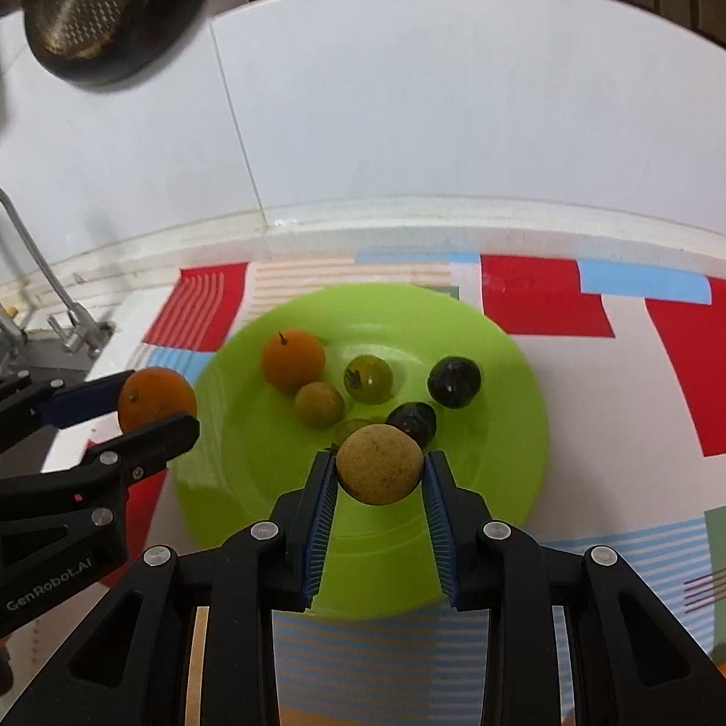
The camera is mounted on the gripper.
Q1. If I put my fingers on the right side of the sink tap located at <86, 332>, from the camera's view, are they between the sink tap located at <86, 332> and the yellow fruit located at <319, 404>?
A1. yes

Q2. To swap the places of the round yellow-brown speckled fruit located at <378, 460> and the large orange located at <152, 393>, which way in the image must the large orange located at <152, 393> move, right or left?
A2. right

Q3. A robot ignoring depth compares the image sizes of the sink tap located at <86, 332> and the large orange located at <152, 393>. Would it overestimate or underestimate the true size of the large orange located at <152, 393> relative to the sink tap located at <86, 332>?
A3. overestimate

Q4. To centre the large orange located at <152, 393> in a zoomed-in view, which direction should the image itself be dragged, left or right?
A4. right

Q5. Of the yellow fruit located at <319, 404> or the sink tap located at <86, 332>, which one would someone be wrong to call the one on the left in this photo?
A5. the yellow fruit

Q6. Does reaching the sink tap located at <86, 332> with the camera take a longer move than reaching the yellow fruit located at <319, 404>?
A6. yes

